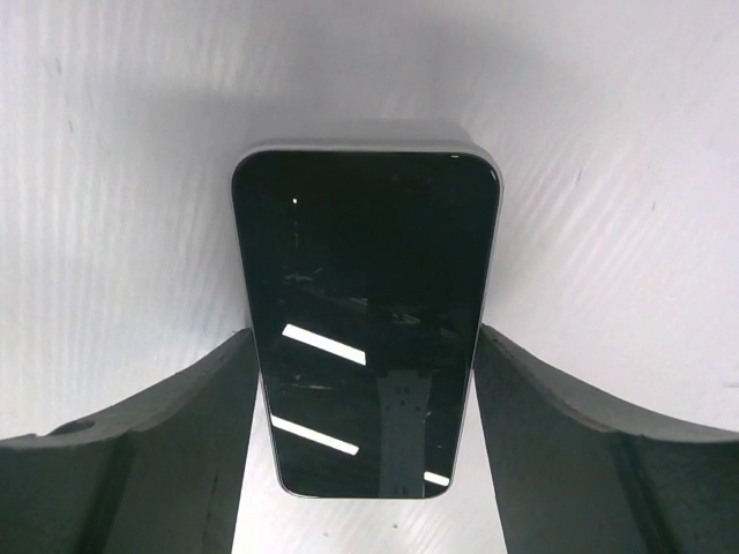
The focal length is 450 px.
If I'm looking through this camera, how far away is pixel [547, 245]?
145 millimetres
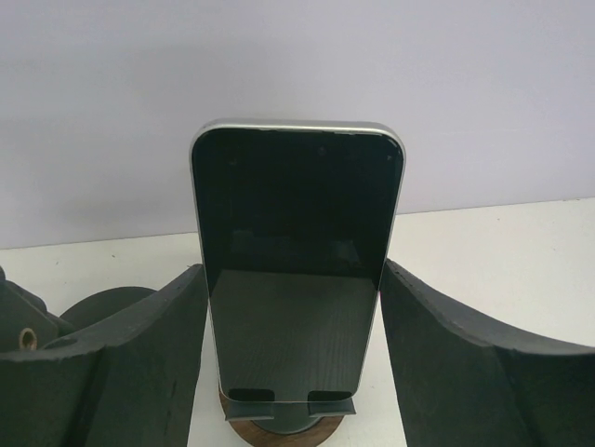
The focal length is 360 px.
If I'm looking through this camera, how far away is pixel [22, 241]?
287 millimetres
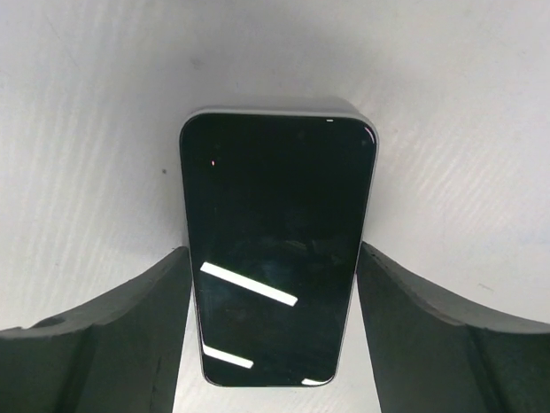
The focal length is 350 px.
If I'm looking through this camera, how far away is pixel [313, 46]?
118 millimetres
